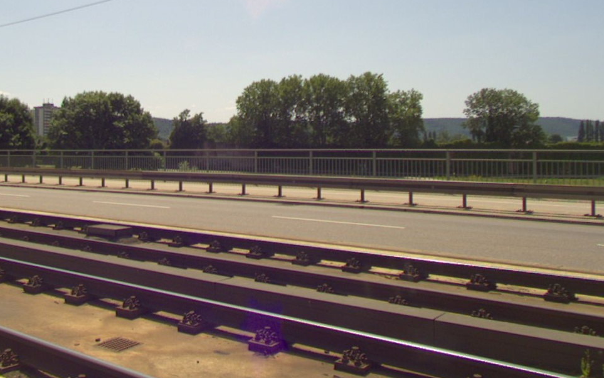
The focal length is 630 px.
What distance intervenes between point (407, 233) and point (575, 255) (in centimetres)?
333

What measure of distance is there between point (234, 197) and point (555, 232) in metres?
10.3

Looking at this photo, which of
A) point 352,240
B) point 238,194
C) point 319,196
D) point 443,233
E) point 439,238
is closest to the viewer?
point 352,240

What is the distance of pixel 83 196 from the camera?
73.0 feet

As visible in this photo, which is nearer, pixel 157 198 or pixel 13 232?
pixel 13 232

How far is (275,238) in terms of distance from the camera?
11437mm

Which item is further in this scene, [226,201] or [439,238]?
[226,201]

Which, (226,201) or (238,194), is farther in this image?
(238,194)

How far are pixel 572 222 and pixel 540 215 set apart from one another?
1187 mm

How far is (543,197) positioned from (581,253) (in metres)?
4.68

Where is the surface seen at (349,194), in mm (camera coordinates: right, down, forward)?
(1203, 140, 17439)

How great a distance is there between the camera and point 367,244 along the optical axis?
10.9 metres

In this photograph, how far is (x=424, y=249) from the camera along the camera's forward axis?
415 inches

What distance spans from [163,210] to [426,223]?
269 inches

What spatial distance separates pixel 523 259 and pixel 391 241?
234 cm

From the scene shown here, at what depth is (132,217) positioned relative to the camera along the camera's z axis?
14716 millimetres

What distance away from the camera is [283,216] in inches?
637

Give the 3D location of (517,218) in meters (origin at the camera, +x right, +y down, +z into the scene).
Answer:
(4.90, 0.61, 15.88)

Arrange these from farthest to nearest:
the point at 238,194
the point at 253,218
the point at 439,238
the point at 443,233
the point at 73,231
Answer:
the point at 238,194, the point at 253,218, the point at 443,233, the point at 439,238, the point at 73,231

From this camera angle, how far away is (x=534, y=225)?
14.6 m

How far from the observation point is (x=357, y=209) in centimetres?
1758

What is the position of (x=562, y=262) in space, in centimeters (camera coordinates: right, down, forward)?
(359, 97, 976)

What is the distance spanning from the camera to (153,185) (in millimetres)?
21164
